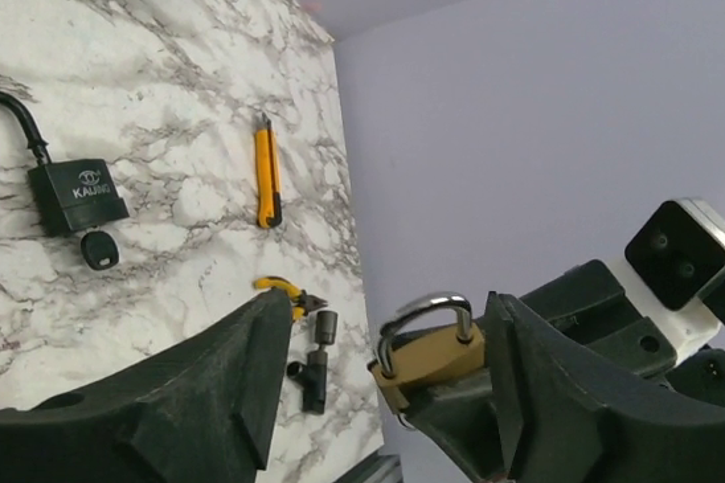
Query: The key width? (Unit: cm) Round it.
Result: 2
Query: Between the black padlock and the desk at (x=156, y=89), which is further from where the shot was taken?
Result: desk
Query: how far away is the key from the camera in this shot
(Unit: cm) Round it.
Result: 37
